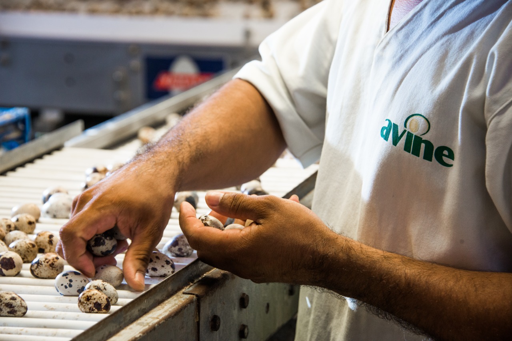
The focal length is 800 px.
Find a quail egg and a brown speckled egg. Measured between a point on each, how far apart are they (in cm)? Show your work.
Quail egg: pixel (71, 283), depth ≈ 73.8 cm
Brown speckled egg: pixel (47, 266), depth ≈ 77.5 cm
Difference across the image ≈ 3.3 cm
Depth difference = 77.5 − 73.8 = 3.7 cm
Straight-line distance = √(difference across the image² + depth difference²) = √(3.3² + 3.7²) = 5.0 cm
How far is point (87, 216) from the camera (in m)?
0.740
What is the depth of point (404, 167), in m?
0.763
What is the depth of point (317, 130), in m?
0.958
